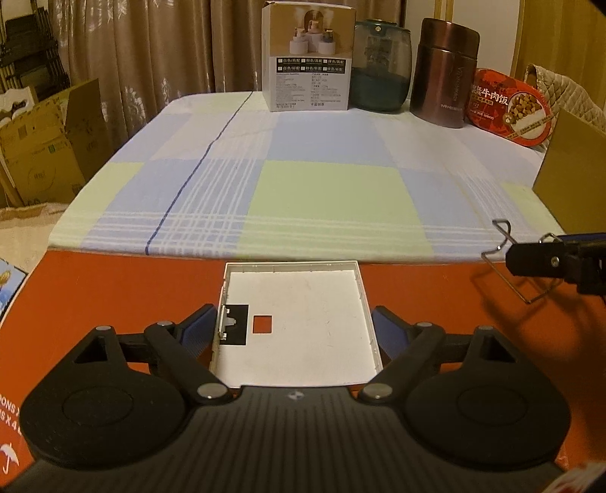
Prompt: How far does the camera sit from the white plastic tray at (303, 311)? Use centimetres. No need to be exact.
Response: ~16 centimetres

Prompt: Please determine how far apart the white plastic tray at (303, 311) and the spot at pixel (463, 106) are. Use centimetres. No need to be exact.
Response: ~47 centimetres

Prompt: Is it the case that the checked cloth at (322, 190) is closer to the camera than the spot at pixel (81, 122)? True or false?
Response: true

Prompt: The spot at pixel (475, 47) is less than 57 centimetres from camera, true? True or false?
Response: true

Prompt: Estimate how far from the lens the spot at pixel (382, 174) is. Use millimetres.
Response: ~282 millimetres

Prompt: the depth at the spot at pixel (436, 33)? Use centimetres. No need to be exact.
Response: ~33 centimetres

